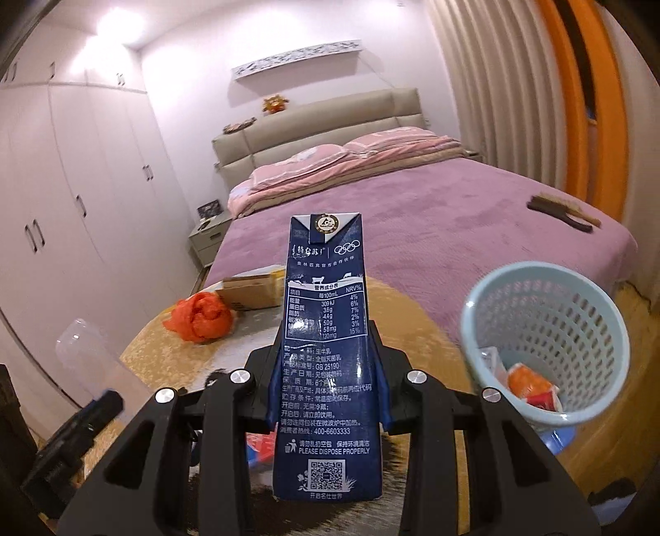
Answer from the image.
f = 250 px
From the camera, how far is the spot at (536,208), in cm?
Somewhere near 76.0 cm.

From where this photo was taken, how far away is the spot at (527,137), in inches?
The camera is 51.9 in from the spot at (527,137).

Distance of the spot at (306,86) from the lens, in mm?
I'd estimate 1888 mm.

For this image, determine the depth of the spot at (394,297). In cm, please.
Looks like 32.4 cm.

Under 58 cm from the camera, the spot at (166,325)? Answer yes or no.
Yes

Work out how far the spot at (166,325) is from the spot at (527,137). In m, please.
Roughly 2.322 m.

